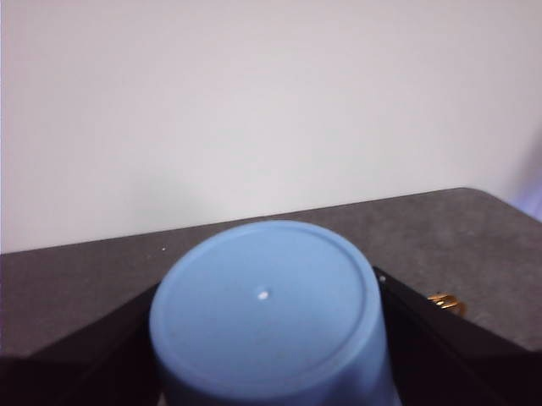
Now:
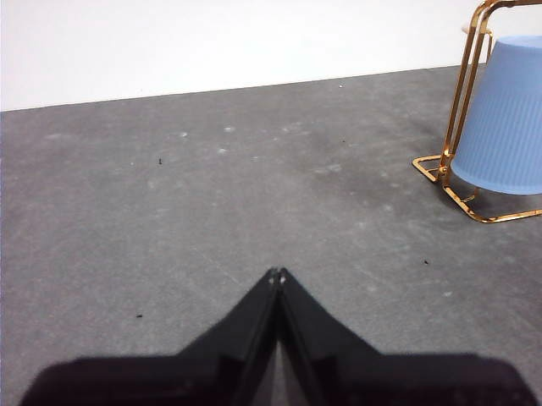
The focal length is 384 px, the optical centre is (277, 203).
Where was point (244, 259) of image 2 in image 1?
out of view
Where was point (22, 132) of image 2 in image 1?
out of view
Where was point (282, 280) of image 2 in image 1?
on the gripper
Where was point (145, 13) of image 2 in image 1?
out of view
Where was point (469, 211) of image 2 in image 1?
out of view
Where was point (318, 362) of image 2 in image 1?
on the gripper
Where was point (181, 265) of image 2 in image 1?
out of view
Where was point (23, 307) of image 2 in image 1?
out of view
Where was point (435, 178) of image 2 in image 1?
out of view
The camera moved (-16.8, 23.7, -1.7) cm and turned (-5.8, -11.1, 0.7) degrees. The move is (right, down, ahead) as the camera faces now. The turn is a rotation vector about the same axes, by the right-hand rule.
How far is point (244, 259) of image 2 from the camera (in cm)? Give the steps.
In image 1: out of view, so can't triangulate
Depth: about 32.3 cm
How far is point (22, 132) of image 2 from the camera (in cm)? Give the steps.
In image 1: out of view, so can't triangulate
Depth: about 58.8 cm
